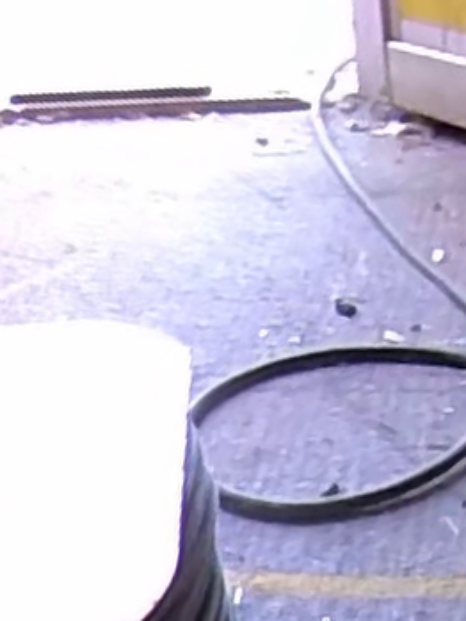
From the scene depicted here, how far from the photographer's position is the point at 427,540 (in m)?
0.70

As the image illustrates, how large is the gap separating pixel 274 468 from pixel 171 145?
2.258 ft

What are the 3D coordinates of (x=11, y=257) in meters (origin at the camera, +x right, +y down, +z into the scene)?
(-0.208, -0.049, 1.139)

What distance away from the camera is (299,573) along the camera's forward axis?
0.70 metres

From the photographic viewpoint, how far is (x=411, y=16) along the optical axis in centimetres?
119.9

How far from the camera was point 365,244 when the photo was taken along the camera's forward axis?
1069 millimetres

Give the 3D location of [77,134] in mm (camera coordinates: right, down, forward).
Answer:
(-191, -217, 1497)

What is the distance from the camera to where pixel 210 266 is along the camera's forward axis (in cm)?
108.3

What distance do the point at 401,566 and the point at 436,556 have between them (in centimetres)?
2.4

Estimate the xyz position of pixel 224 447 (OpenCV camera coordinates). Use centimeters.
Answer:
(-0.5, 9.7, 82.4)

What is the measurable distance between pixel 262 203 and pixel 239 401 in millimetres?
362

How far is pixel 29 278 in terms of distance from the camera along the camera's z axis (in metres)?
1.10

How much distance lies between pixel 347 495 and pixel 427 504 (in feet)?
0.17

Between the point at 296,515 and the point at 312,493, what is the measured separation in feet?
0.07

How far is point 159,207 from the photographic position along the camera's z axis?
1.24 metres

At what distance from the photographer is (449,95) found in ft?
3.96

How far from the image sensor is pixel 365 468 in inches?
30.63

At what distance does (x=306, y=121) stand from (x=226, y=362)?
0.49 m
